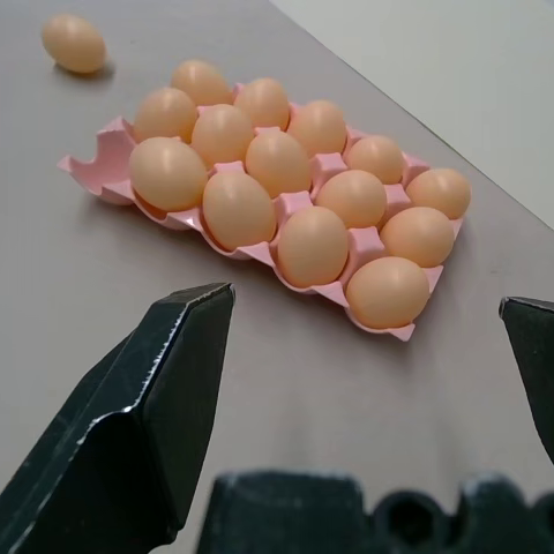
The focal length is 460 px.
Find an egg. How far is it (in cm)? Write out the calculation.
Location: (382, 305)
Endpoints: (346, 293), (428, 293)
Apparent size = 428 − 346 = 82 px
Real size ≈ 4.3 cm
Depth = focal length × real size / apparent size = 460 × 4.3 / 82 = 24.1 cm
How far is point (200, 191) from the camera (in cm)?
25.3
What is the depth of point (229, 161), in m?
0.282
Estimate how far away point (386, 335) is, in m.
0.255
